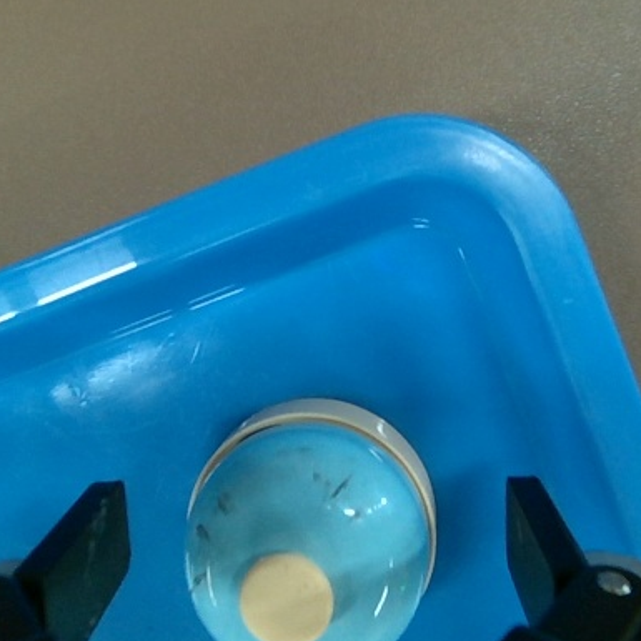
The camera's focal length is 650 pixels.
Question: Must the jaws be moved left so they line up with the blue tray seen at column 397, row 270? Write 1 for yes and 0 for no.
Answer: 0

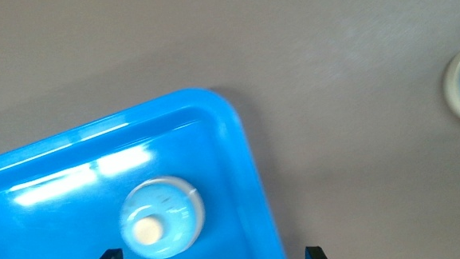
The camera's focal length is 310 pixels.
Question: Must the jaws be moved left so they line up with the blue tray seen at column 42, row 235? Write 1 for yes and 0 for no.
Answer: 1

